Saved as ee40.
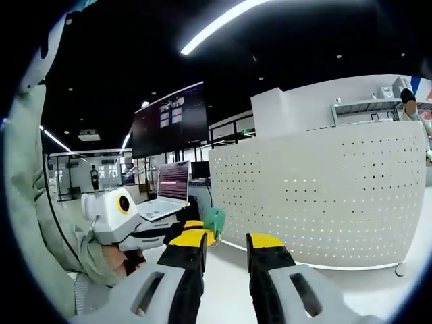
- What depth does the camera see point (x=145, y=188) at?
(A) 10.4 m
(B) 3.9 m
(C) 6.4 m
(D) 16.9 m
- B
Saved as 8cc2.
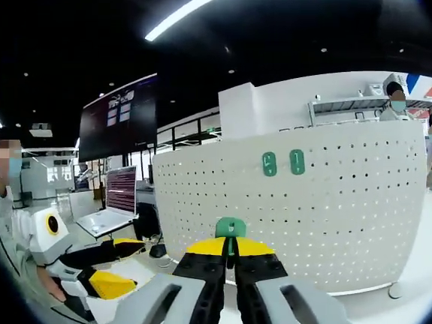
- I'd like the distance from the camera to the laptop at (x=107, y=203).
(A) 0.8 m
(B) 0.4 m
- A
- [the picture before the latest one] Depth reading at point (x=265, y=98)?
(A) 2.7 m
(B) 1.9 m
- A
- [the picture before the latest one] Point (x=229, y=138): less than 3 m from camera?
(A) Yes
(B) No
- B
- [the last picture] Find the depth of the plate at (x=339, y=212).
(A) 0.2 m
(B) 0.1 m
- A
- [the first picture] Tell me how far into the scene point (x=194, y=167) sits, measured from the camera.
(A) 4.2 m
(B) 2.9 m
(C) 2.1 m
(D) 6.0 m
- B
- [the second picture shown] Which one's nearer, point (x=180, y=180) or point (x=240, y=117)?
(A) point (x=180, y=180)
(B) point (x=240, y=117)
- A
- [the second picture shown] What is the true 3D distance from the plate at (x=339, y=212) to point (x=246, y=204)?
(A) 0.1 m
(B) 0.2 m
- B
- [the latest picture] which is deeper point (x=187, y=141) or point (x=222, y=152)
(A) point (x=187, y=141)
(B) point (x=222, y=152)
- A
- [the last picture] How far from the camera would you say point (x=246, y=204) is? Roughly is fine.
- 0.3 m
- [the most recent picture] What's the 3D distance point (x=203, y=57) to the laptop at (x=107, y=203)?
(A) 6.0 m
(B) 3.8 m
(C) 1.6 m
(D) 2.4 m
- D
